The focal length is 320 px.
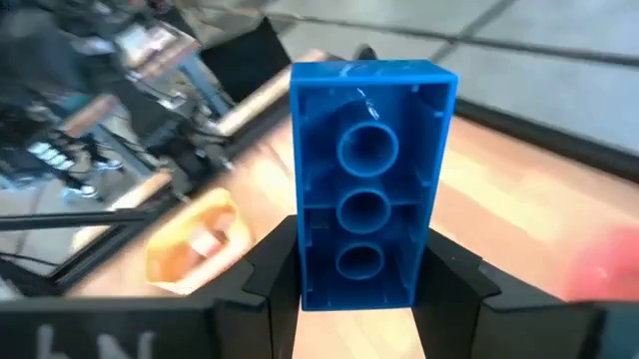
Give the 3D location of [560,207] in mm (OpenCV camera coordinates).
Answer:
(244, 31, 321)

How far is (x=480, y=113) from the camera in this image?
0.433 metres

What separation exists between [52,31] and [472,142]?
17.91 inches

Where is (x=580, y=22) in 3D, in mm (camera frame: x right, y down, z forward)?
(1439, -848, 1749)

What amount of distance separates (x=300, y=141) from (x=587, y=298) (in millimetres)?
310

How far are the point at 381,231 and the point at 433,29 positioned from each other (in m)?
2.678

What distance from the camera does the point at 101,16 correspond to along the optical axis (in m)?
0.278

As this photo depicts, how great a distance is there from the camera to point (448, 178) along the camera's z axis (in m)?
0.403

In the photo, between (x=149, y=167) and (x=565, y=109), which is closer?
(x=565, y=109)

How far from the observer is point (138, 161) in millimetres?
1843

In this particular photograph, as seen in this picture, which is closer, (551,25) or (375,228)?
(375,228)

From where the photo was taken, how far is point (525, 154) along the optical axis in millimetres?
377

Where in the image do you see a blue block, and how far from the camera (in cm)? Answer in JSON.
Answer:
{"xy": [371, 179], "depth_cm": 8.1}

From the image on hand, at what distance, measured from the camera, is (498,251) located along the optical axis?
1.046 ft

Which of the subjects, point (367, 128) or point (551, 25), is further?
point (551, 25)

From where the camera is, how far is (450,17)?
2.392 m

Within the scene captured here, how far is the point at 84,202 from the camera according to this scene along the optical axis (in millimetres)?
2812

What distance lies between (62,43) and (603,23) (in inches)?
91.01
